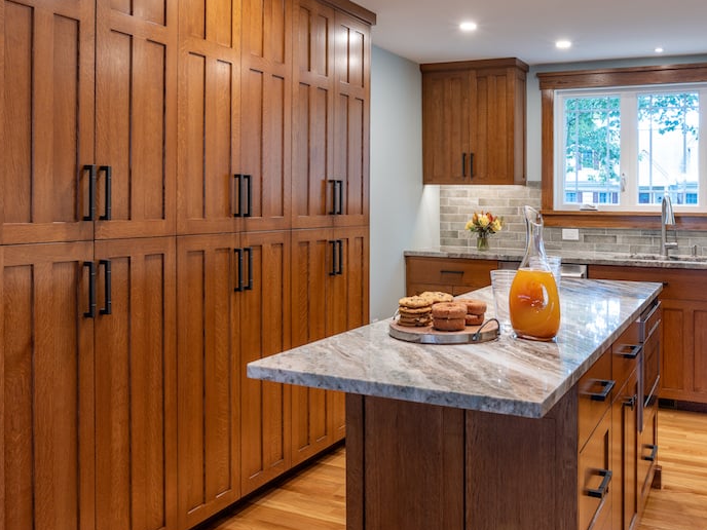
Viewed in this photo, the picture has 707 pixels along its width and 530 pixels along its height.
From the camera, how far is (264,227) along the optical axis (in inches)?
124

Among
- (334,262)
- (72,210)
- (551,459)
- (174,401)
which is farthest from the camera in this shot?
(334,262)

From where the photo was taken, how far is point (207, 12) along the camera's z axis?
2755 mm

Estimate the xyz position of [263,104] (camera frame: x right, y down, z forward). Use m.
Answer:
(-0.38, -0.69, 3.09)

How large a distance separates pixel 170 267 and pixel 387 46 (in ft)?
8.90

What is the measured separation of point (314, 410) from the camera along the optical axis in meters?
3.61

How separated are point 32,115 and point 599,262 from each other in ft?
11.9

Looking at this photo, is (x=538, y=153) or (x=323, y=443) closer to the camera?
(x=323, y=443)

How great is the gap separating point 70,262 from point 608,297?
1940mm

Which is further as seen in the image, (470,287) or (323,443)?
(470,287)

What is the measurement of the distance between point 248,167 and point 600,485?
1.86 m

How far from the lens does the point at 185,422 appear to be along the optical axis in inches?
109

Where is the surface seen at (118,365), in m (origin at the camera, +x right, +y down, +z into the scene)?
(-0.78, 0.33, 2.47)

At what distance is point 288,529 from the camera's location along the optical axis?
9.79ft

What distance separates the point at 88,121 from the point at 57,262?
0.45 meters

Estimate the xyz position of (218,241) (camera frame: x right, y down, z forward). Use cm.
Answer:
(-53, -9, 288)

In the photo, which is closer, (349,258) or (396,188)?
(349,258)

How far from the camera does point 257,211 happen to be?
122 inches

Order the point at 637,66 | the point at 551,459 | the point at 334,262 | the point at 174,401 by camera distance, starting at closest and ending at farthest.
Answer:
1. the point at 551,459
2. the point at 174,401
3. the point at 334,262
4. the point at 637,66

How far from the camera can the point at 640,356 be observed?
2.65 m

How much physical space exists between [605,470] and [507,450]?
50cm

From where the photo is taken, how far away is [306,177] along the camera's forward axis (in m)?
3.43

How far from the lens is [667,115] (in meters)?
5.00
